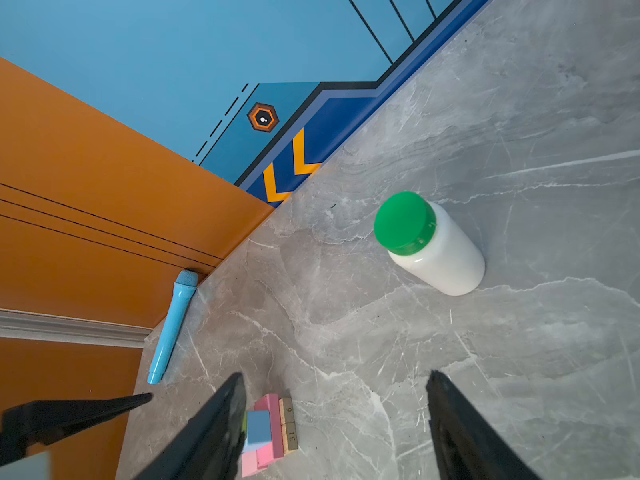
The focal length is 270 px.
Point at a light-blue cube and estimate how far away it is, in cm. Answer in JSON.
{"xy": [258, 419], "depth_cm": 29.6}
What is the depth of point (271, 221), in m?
0.514
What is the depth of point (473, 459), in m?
0.065
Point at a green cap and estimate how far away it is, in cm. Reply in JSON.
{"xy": [405, 222], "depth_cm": 17.6}
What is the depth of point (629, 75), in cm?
21.0
